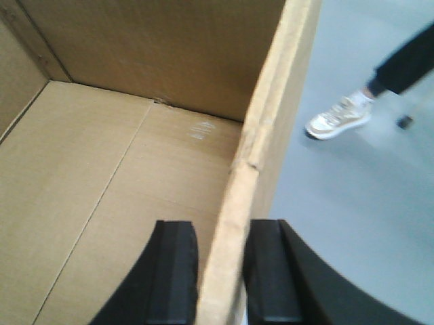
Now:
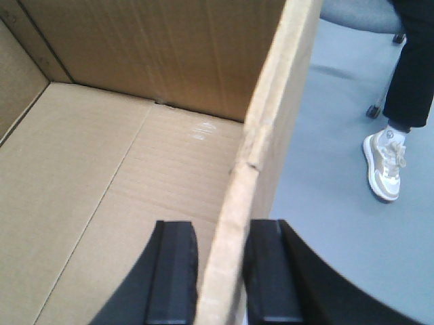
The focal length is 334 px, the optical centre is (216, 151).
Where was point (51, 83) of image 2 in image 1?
[50, 82]
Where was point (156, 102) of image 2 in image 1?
[155, 101]
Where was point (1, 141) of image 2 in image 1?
[0, 141]
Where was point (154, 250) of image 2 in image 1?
on the gripper
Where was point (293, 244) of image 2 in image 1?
on the gripper
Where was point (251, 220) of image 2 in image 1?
on the gripper
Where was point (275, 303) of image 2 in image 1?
on the gripper
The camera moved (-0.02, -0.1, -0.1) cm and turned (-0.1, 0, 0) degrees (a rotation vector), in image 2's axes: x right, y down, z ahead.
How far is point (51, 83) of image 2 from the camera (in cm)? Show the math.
Same point in image 1: (50, 82)
Lens distortion: small
Corrected for the turn = (50, 82) rotated by (0.1, 0, 0) degrees = (50, 81)
Disparity in y = 81 - 83 = -2 px, too small to triangulate
Estimated depth ≈ 41.1 cm
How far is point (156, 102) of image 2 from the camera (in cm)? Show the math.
Same point in image 1: (155, 101)
Lens distortion: small
Corrected for the turn = (155, 101) rotated by (0.1, 0, 0) degrees = (155, 100)
Disparity in y = 100 - 102 = -2 px, too small to triangulate
Estimated depth ≈ 37.2 cm
